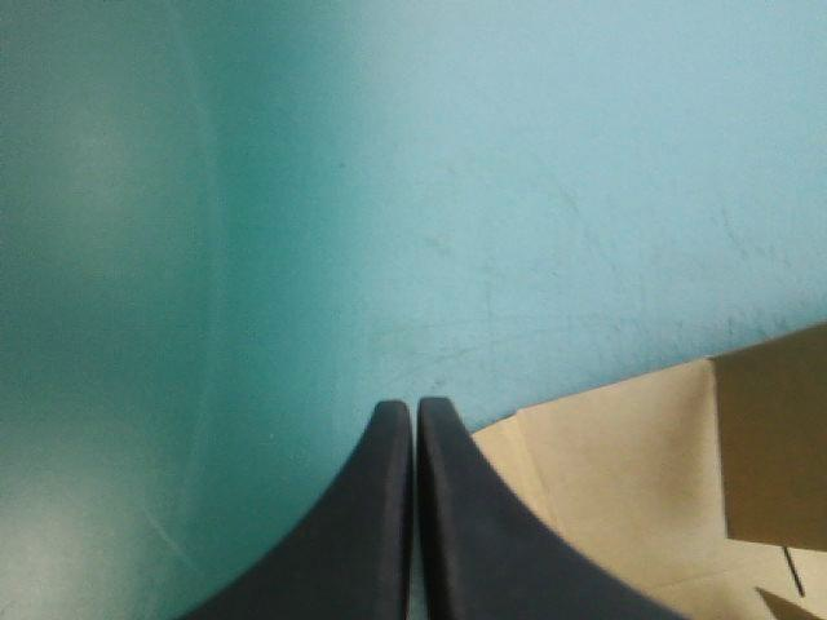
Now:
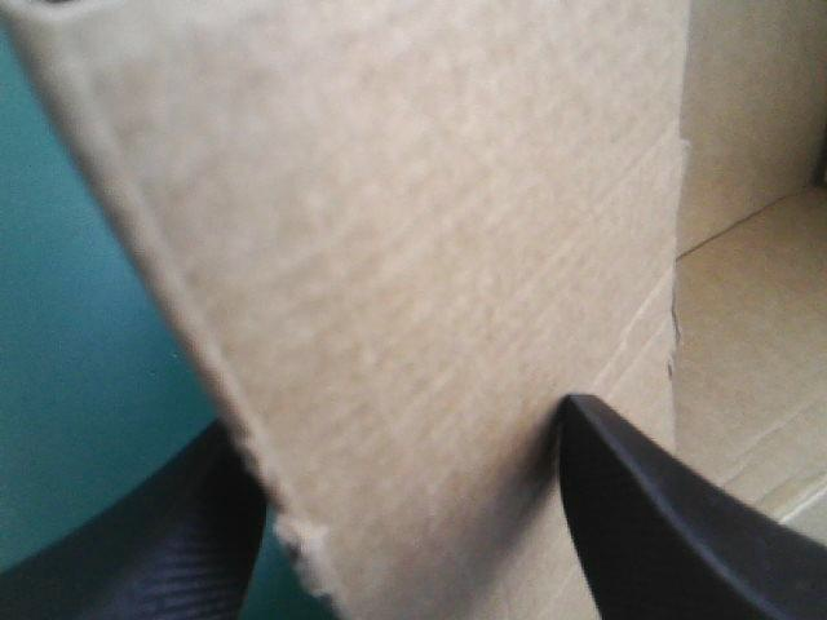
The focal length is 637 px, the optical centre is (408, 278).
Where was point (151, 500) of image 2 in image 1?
on the gripper
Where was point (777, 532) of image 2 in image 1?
on the gripper
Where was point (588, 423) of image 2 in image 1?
on the gripper
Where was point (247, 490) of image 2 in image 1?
on the gripper
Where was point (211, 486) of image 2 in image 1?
on the gripper
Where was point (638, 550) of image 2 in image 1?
on the gripper
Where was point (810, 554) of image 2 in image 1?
on the gripper
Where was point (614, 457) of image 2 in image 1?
on the gripper
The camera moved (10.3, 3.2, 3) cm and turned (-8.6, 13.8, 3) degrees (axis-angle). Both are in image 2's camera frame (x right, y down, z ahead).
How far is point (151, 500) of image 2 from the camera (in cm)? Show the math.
Same point in image 1: it moves with the camera, so can't triangulate
Estimated depth ≈ 8.3 cm
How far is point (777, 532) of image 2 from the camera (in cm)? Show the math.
Same point in image 1: it moves with the camera, so can't triangulate
Estimated depth ≈ 7.3 cm
